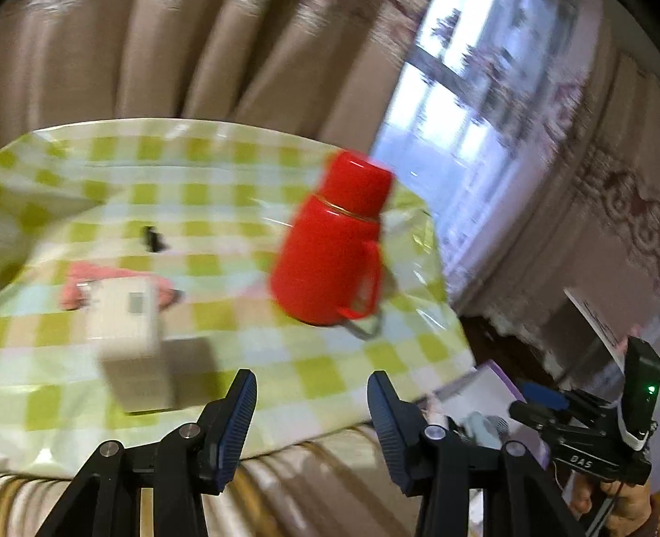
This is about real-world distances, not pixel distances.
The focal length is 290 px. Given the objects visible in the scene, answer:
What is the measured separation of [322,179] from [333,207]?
0.041m

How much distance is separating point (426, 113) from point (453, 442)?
1054 millimetres

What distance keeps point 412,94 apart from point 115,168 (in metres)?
0.880

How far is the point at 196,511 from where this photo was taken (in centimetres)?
4.1

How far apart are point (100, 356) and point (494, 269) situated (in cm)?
154.3

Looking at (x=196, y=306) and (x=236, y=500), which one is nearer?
(x=236, y=500)

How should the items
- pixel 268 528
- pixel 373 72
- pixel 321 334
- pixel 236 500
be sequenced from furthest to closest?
pixel 373 72 > pixel 321 334 > pixel 236 500 > pixel 268 528

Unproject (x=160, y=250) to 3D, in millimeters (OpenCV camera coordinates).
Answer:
(-273, -36, 406)

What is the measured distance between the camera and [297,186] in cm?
65.3

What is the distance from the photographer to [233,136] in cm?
58.6

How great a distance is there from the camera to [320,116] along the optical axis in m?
0.680

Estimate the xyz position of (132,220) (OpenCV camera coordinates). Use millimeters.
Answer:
(-363, -101, 438)

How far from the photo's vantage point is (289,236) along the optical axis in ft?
1.214

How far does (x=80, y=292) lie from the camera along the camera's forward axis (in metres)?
0.259

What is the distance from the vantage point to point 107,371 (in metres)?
0.153

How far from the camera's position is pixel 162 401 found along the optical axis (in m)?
0.209

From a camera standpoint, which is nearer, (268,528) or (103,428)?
(268,528)

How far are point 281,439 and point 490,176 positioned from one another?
1.412 meters

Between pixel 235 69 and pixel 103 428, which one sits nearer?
pixel 103 428

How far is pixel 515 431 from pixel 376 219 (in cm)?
49.5

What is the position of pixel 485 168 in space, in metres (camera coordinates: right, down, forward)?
(0.727, -0.484, 1.144)

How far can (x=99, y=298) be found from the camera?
16.8 centimetres

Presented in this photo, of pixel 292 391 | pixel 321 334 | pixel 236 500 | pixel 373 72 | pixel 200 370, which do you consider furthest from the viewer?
pixel 373 72
